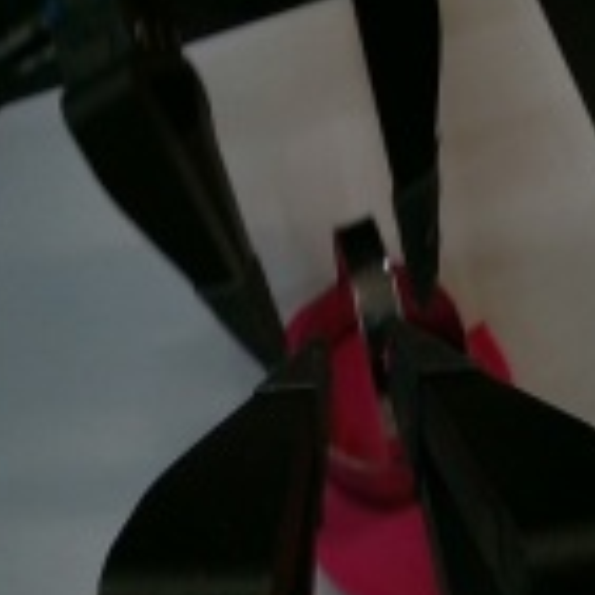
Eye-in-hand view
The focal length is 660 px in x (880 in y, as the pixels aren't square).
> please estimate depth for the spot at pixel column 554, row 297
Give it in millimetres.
The spot at pixel column 554, row 297 sits about 239 mm away.
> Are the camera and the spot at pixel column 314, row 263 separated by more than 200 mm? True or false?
True
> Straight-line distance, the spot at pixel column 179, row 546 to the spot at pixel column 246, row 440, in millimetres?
About 23 mm, straight-line.
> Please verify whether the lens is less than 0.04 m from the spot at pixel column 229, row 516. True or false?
False
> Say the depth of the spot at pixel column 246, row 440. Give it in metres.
Estimated at 0.098 m.
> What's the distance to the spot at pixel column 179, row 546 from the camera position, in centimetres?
It's 7.7 cm away.
